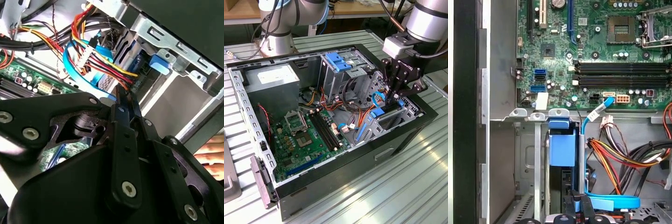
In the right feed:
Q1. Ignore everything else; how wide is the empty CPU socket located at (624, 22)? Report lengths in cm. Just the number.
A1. 4.1

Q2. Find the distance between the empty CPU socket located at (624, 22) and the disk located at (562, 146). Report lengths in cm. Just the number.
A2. 23.7

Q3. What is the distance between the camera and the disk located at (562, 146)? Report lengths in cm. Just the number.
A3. 17.1

